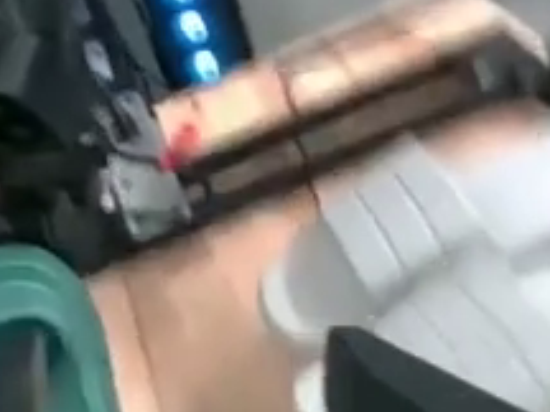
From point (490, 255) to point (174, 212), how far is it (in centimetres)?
27.9

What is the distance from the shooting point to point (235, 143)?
704 mm

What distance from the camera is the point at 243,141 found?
2.310 ft

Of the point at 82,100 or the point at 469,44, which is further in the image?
the point at 469,44

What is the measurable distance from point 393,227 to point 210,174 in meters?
0.232

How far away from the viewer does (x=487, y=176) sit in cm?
53.9

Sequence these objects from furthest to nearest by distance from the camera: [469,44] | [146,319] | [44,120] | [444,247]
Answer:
[469,44]
[146,319]
[444,247]
[44,120]

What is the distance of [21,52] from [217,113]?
1.411ft

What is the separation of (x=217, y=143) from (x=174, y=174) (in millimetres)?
51

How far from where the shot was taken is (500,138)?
66.3 centimetres

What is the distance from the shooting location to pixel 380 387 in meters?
0.092

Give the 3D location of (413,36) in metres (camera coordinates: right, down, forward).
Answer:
(0.118, -0.150, 0.765)

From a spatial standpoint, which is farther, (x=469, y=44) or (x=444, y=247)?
(x=469, y=44)

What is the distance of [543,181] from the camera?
52.7 cm

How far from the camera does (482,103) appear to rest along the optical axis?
0.686m

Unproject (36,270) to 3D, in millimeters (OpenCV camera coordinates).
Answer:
(-87, 24, 293)

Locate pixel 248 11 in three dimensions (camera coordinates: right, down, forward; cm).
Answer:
(-8.8, -57.3, 246.5)

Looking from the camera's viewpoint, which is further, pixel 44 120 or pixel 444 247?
pixel 444 247

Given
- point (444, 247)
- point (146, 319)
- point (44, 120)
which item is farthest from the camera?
point (146, 319)

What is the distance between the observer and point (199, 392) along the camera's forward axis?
555mm

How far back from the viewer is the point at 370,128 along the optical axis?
0.686 m

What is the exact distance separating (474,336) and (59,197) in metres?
0.211

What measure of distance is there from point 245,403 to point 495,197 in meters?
0.200
